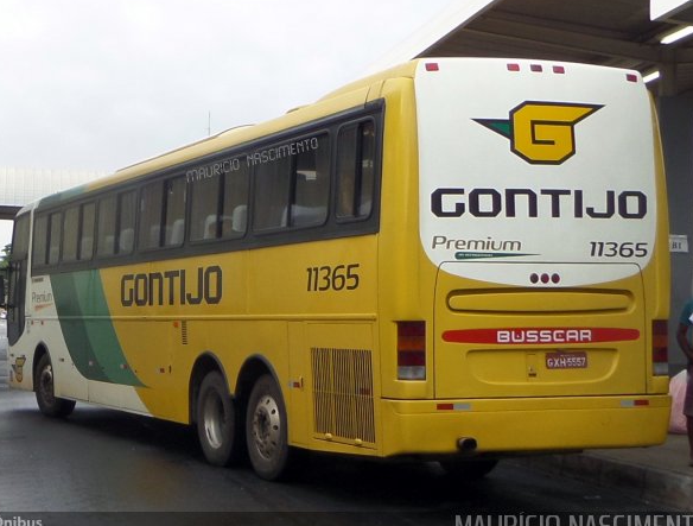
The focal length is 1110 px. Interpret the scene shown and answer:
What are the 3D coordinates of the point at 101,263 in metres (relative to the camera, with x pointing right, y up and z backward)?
(-3.21, 0.00, -14.51)

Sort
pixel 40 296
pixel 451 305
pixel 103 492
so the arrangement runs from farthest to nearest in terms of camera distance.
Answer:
pixel 40 296 → pixel 103 492 → pixel 451 305

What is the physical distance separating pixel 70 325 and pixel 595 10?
27.4 ft

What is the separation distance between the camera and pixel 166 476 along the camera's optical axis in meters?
10.8

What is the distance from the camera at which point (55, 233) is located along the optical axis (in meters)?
16.5

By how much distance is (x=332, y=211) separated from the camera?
917 centimetres

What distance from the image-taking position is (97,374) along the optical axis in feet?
48.3

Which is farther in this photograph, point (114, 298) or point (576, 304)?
point (114, 298)

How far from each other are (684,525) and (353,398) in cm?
271

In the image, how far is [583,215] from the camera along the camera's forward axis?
859 centimetres

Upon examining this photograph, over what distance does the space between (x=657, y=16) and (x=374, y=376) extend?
4.36 metres

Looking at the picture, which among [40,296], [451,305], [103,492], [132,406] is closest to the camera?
[451,305]

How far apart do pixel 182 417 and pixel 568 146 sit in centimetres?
565

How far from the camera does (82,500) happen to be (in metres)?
9.32

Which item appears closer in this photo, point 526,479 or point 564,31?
point 526,479

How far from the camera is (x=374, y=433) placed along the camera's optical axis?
8.40m

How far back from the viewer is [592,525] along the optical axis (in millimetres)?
8442

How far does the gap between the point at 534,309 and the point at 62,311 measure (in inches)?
371

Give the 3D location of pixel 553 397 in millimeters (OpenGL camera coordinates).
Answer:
(1568, -1015, -8415)

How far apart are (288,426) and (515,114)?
11.0 feet

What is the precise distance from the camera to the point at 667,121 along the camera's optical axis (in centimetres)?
1330

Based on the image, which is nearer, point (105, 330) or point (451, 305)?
point (451, 305)

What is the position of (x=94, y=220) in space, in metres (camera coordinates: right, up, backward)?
(-3.40, 0.58, -14.92)
